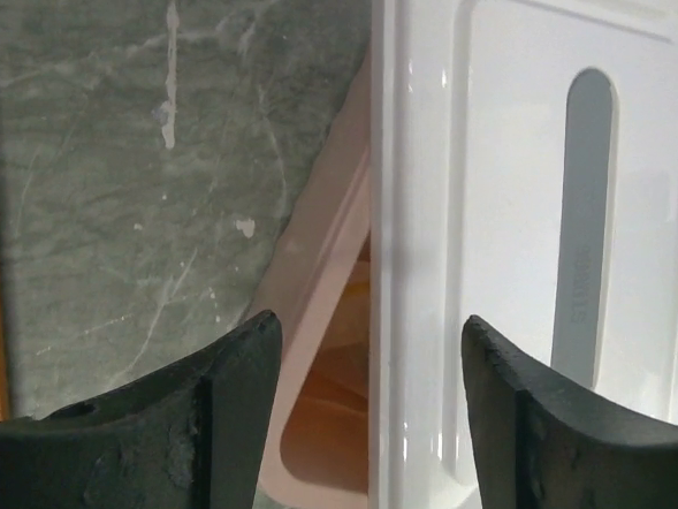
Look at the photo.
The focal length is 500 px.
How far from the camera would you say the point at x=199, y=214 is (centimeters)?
31.8 cm, roughly.
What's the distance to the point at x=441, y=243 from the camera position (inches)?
The depth is 7.7 in.
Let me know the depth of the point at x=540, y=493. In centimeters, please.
Depth: 6.7 cm.
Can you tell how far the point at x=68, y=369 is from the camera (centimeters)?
Roughly 30.0 cm from the viewpoint.
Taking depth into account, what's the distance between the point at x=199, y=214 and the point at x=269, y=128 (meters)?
Best guess: 0.071 m.
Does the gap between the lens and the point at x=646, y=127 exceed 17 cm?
Yes
